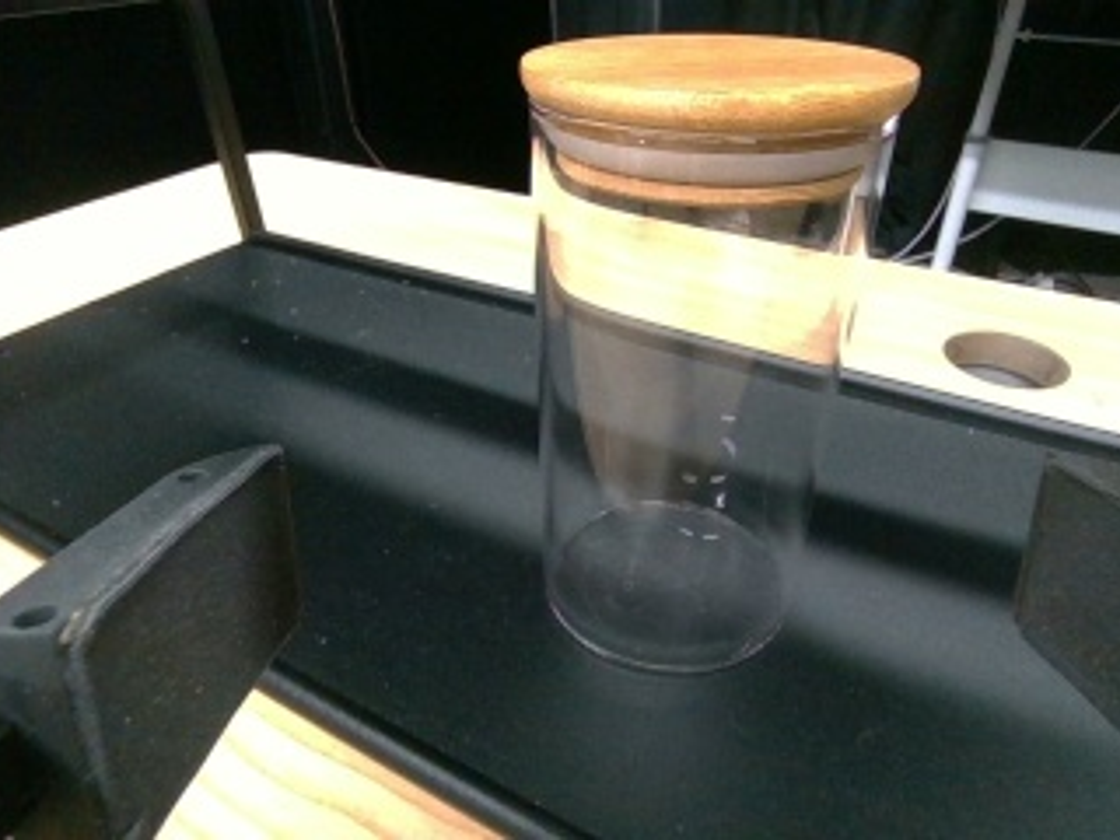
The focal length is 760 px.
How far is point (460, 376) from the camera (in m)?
0.289
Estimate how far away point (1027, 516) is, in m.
0.222
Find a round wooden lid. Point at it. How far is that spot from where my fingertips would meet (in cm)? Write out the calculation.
Where the fingertips would meet: pixel (646, 464), depth ≈ 11.2 cm
Round wooden lid: pixel (684, 82), depth ≈ 11.4 cm
Forward = object depth − fingertip depth = 11.4 − 11.2 = 0.2 cm
Right of the fingertips ≈ 0.6 cm
Down from the fingertips ≈ -5.7 cm
Distance = √(forward² + right² + down²) = √(0.2² + 0.6² + (-5.7)²) = 5.7 cm
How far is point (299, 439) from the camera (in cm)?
25.6
